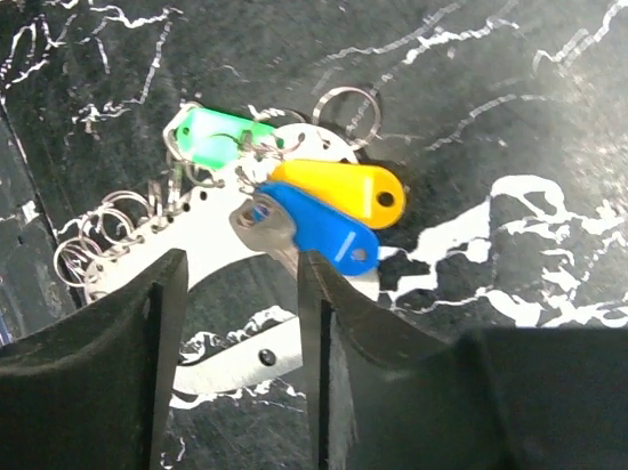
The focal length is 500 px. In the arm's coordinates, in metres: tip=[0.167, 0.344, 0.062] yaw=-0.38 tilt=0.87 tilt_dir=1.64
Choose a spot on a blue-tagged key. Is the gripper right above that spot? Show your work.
Blue-tagged key: pixel (330, 233)
Spot straight below the gripper: (283, 241)
Error right in the picture ~ 0.016 m
Error up in the picture ~ 0.003 m
Picture right, in the arm's axes = (cos(yaw), sin(yaw)) = (cos(-0.38), sin(-0.38)) = (0.929, -0.371)
Picture up, in the arm's axes = (-sin(yaw), cos(yaw)) = (0.371, 0.929)
Move = error right * picture right + error up * picture up = 0.016 * (0.929, -0.371) + 0.003 * (0.371, 0.929) = (0.016, -0.003) m
Target = tip + move = (0.167, 0.344) + (0.016, -0.003) = (0.183, 0.341) m
Distance to move = sqrt(0.016**2 + (-0.003)**2) = 0.016 m
Lined up (within 0.02 m)? 0.016 < 0.02, so yes
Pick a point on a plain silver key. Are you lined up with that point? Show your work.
Plain silver key: pixel (263, 224)
Spot straight below the gripper: (283, 241)
Error right in the picture ~ -0.008 m
Error up in the picture ~ 0.006 m
Picture right, in the arm's axes = (cos(yaw), sin(yaw)) = (cos(-0.38), sin(-0.38)) = (0.929, -0.371)
Picture up, in the arm's axes = (-sin(yaw), cos(yaw)) = (0.371, 0.929)
Move = error right * picture right + error up * picture up = -0.008 * (0.929, -0.371) + 0.006 * (0.371, 0.929) = (-0.005, 0.009) m
Target = tip + move = (0.167, 0.344) + (-0.005, 0.009) = (0.162, 0.353) m
Distance to move = sqrt((-0.005)**2 + 0.009**2) = 0.010 m
Lined up (within 0.02 m)? 0.010 < 0.02, so yes
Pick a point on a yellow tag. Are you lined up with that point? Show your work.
Yellow tag: pixel (356, 187)
Spot straight below the gripper: (283, 241)
Error right in the picture ~ 0.025 m
Error up in the picture ~ 0.020 m
Picture right, in the arm's axes = (cos(yaw), sin(yaw)) = (cos(-0.38), sin(-0.38)) = (0.929, -0.371)
Picture up, in the arm's axes = (-sin(yaw), cos(yaw)) = (0.371, 0.929)
Move = error right * picture right + error up * picture up = 0.025 * (0.929, -0.371) + 0.020 * (0.371, 0.929) = (0.031, 0.009) m
Target = tip + move = (0.167, 0.344) + (0.031, 0.009) = (0.198, 0.353) m
Distance to move = sqrt(0.031**2 + 0.009**2) = 0.032 m
Lined up (within 0.02 m)? 0.032 >= 0.02, so no
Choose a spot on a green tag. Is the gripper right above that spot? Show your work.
Green tag: pixel (209, 150)
Spot straight below the gripper: (283, 241)
Error right in the picture ~ -0.036 m
Error up in the picture ~ 0.033 m
Picture right, in the arm's axes = (cos(yaw), sin(yaw)) = (cos(-0.38), sin(-0.38)) = (0.929, -0.371)
Picture up, in the arm's axes = (-sin(yaw), cos(yaw)) = (0.371, 0.929)
Move = error right * picture right + error up * picture up = -0.036 * (0.929, -0.371) + 0.033 * (0.371, 0.929) = (-0.021, 0.044) m
Target = tip + move = (0.167, 0.344) + (-0.021, 0.044) = (0.146, 0.388) m
Distance to move = sqrt((-0.021)**2 + 0.044**2) = 0.049 m
Lined up (within 0.02 m)? 0.049 >= 0.02, so no
